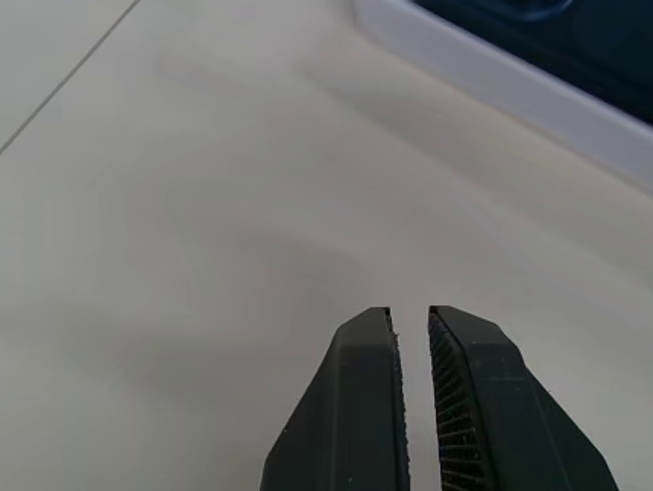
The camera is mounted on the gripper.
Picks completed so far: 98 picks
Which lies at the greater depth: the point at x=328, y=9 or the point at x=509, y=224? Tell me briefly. The point at x=328, y=9 is the farther one.
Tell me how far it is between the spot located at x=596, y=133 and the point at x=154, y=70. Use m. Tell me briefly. They're about 0.12 m apart.
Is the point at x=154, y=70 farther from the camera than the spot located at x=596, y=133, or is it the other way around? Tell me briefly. The point at x=154, y=70 lies farther out.
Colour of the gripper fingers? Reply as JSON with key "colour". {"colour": "black"}
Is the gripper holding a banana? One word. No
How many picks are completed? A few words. 98 picks
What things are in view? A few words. Gripper fingers, pale surface, white-edged dark object
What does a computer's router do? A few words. Forwards data between networks
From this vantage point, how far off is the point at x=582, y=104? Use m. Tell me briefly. Its depth is about 0.14 m.
